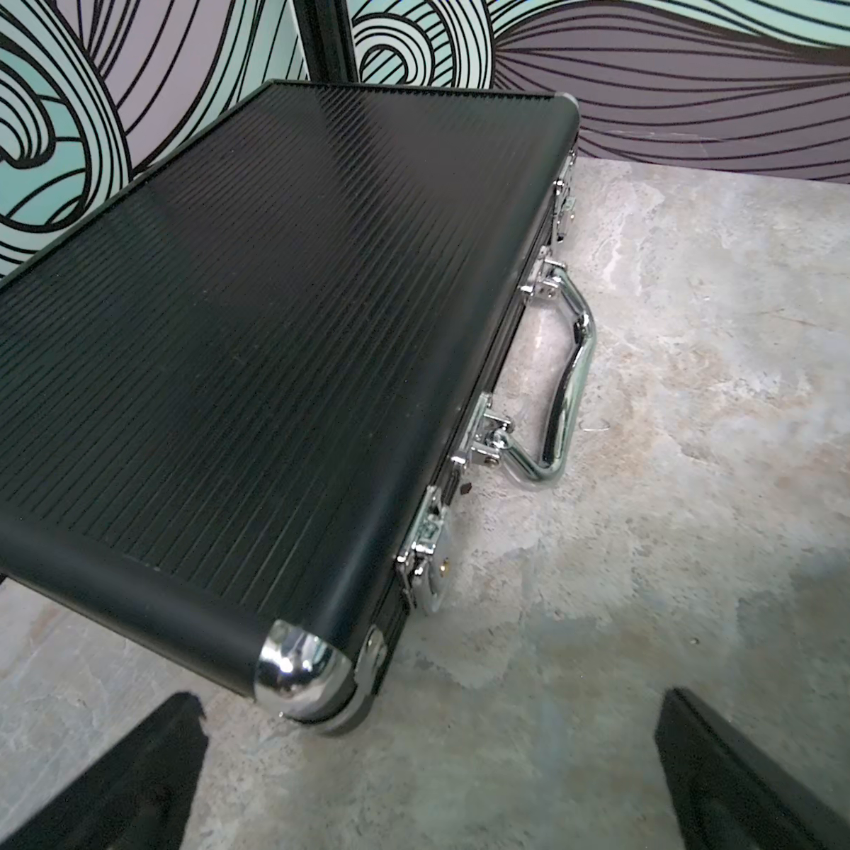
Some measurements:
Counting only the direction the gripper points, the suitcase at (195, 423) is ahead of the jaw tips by 6.6 cm.
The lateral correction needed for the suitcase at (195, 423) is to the left.
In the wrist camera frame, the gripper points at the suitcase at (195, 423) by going up.
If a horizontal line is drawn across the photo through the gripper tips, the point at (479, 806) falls below it.
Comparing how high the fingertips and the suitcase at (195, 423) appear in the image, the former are lower.
